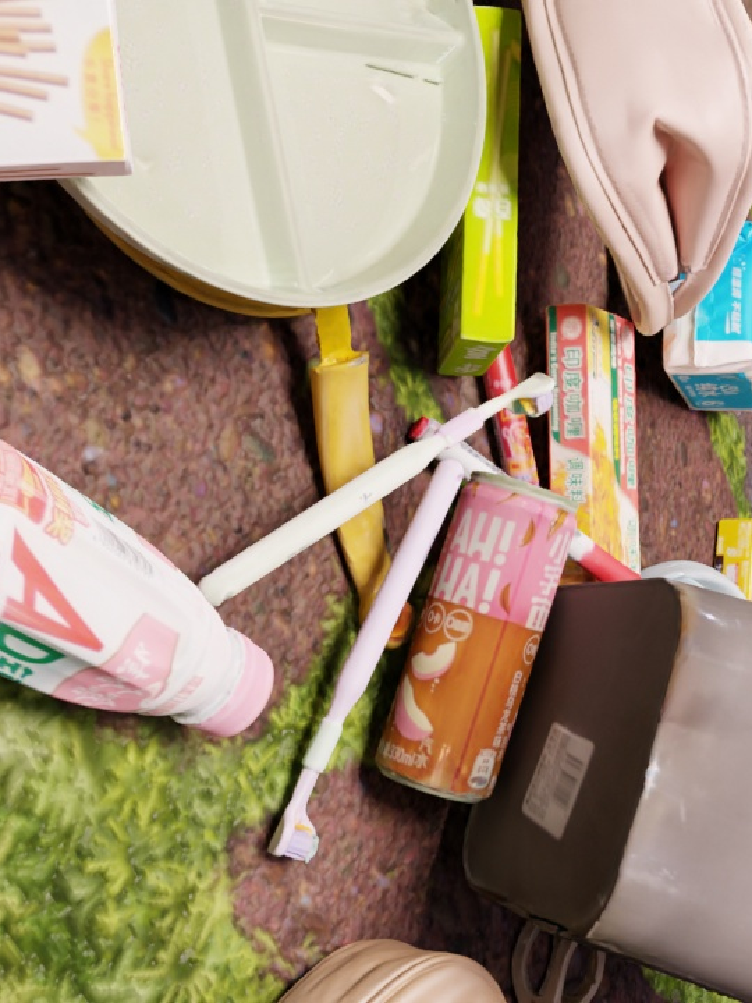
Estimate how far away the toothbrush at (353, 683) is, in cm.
56.6
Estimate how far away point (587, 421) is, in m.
0.70
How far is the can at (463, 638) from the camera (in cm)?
60.0
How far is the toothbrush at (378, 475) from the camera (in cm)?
54.9
